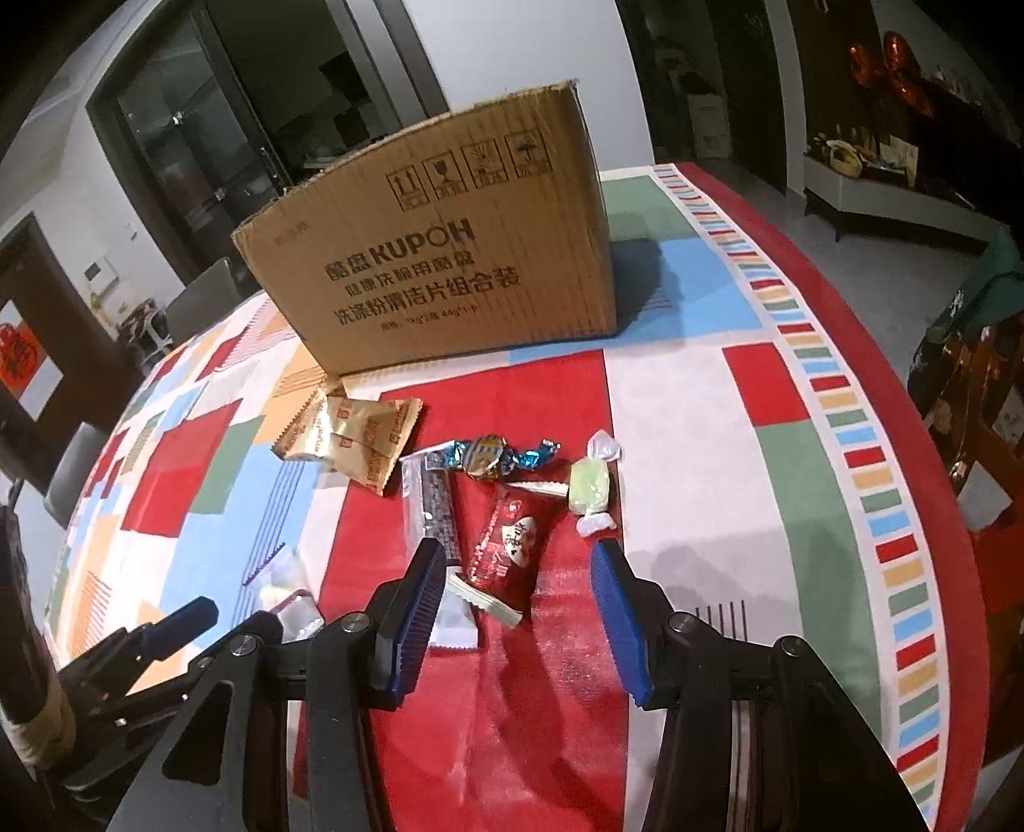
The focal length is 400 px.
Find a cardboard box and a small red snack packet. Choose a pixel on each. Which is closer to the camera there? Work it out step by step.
Cardboard box: at (464, 232), depth ≈ 18.6 cm
Small red snack packet: at (499, 573), depth ≈ 15.0 cm
Comparison: 15.0 < 18.6
Closer: small red snack packet
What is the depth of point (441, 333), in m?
0.250
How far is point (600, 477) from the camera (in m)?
0.172
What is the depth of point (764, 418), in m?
0.172
